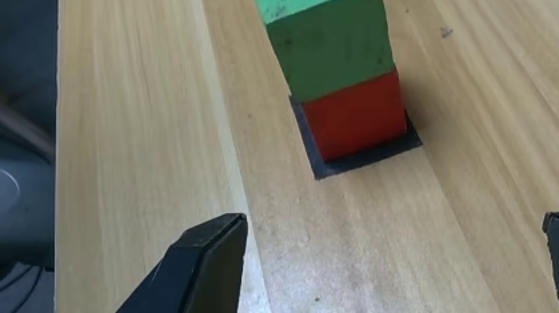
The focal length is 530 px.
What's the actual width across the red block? around 3.9 centimetres
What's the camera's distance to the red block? around 21.3 centimetres
